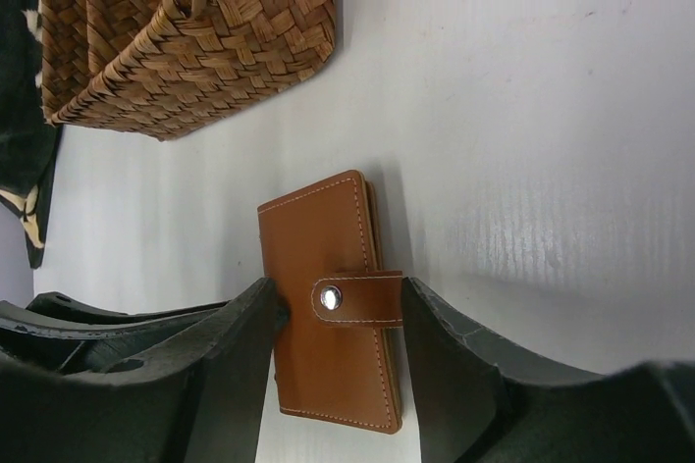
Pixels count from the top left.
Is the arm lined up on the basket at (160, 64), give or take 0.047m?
no
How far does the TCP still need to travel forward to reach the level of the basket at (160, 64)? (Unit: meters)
0.092m from the fingertips.
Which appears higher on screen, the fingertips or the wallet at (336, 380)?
The fingertips are higher in the photo.
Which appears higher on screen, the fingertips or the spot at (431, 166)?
The spot at (431, 166) is higher in the picture.
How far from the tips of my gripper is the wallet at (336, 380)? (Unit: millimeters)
Approximately 56mm.
